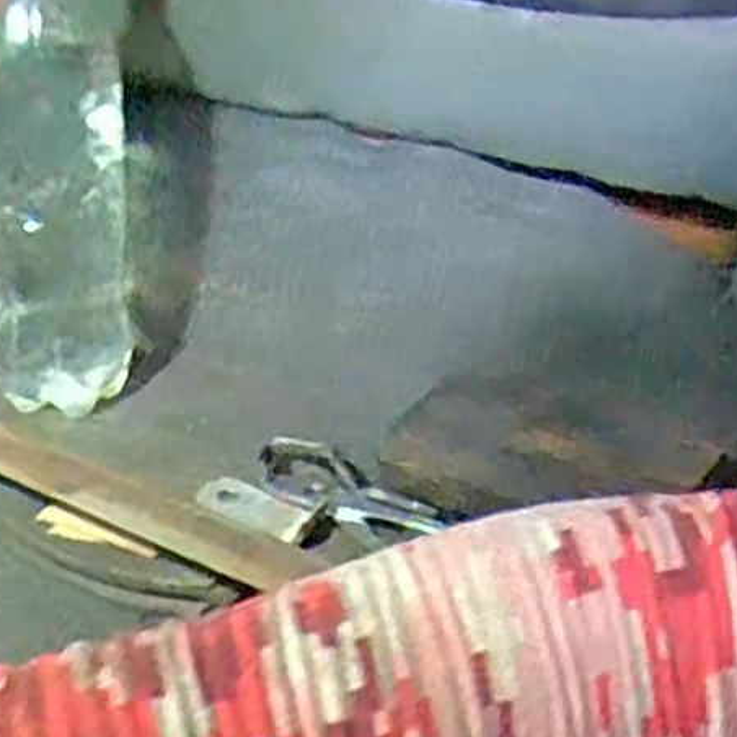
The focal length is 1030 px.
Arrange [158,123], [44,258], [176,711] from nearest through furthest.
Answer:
[176,711]
[44,258]
[158,123]

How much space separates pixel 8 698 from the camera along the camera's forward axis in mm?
224

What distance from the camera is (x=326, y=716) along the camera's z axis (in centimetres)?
23.3

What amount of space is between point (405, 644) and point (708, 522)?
0.083 metres

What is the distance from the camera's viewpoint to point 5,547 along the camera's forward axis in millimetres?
551

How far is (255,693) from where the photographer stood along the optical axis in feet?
0.766

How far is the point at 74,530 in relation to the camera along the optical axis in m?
0.550

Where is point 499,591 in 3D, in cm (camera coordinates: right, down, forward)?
(3.1, 5.3, 24.5)

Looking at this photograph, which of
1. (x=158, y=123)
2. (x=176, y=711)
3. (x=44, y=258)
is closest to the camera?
(x=176, y=711)

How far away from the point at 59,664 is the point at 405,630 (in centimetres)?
7.9

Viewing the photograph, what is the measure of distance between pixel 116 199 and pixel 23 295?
0.091 meters

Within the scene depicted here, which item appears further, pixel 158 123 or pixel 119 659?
pixel 158 123

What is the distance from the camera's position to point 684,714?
240 millimetres

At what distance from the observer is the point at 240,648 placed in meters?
0.240

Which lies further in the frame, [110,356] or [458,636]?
[110,356]

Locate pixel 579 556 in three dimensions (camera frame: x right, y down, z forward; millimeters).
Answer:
(51, 45, 250)

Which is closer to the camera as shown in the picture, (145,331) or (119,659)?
(119,659)

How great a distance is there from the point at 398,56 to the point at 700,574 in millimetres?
606

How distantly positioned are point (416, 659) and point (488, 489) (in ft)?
1.295

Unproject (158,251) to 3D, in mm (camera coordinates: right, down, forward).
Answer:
(-172, -96, 840)

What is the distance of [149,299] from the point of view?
846mm

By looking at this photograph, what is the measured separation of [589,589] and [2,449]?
405 millimetres

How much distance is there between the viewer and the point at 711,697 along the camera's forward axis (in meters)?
0.240
